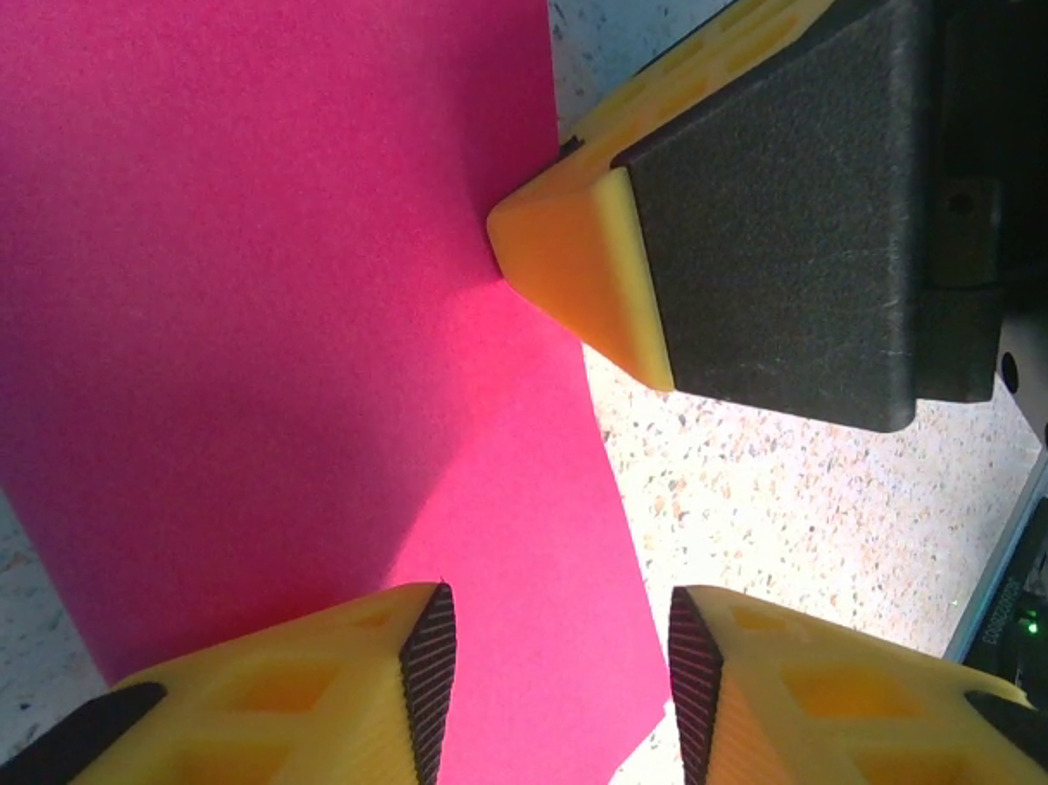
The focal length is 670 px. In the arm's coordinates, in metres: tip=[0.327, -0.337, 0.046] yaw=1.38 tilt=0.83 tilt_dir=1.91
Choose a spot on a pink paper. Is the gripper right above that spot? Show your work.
Pink paper: at (285, 401)
Spot straight below the gripper: (430, 553)
Error right in the picture ≈ -0.024 m
Error up in the picture ≈ 0.029 m
Picture right, in the arm's axes = (cos(yaw), sin(yaw)) = (cos(1.38), sin(1.38)) = (0.190, 0.982)
Picture up, in the arm's axes = (-sin(yaw), cos(yaw)) = (-0.982, 0.190)
Move = error right × picture right + error up × picture up = -0.024 × (0.190, 0.982) + 0.029 × (-0.982, 0.190) = (-0.033, -0.018) m
Target = tip + move = (0.327, -0.337) + (-0.033, -0.018) = (0.294, -0.355) m
Length of the move = √((-0.033)² + (-0.018)²) = 0.038 m
Lined up (within 0.02 m)? 0.038 ≥ 0.02, so no
